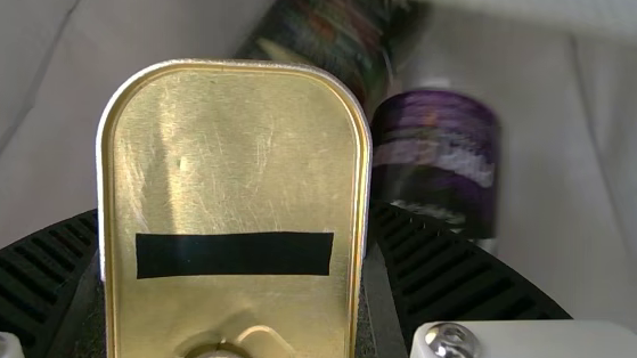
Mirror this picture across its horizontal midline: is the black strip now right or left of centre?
left
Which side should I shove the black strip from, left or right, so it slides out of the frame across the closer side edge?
right
